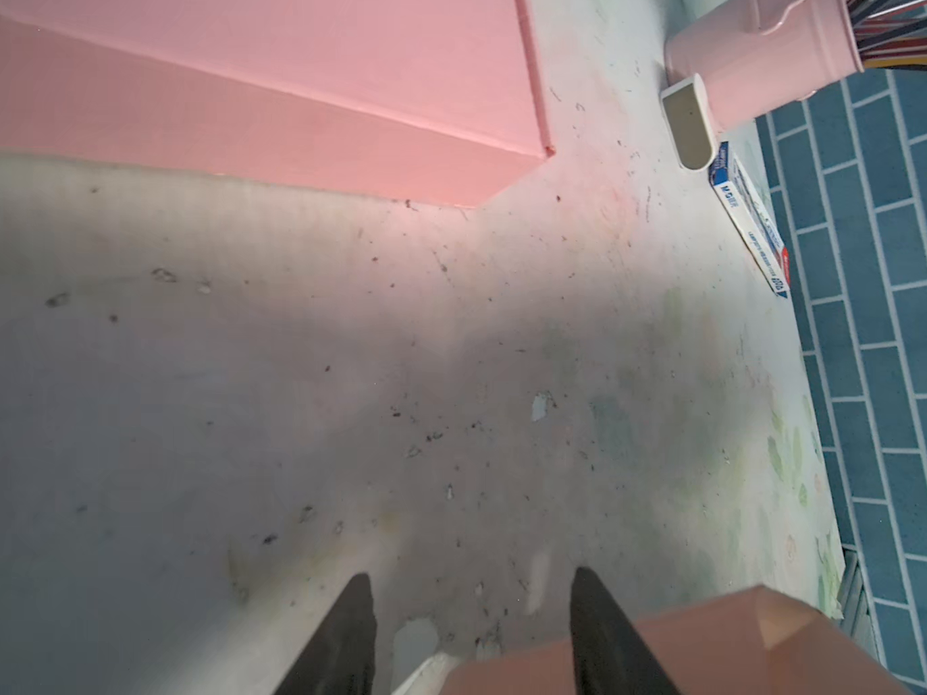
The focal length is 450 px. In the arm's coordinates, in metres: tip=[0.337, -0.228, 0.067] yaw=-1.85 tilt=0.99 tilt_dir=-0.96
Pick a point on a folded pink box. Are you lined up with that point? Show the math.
Folded pink box: at (259, 26)
Going straight down, the gripper lands at: (331, 551)
Gap right in the image: about -0.048 m
Gap up in the image: about 0.109 m
Image right, in the arm's axes = (cos(yaw), sin(yaw)) = (cos(-1.85), sin(-1.85)) = (-0.276, -0.961)
Image up, in the arm's axes = (-sin(yaw), cos(yaw)) = (0.961, -0.276)
Move = gap right * image right + gap up * image up = -0.048 * (-0.276, -0.961) + 0.109 * (0.961, -0.276) = (0.118, 0.016) m
New position = tip + move = (0.337, -0.228) + (0.118, 0.016) = (0.455, -0.212) m
Length of the move = sqrt(0.118^2 + 0.016^2) = 0.119 m
Lined up (within 0.02 m)? 0.119 >= 0.02, so no
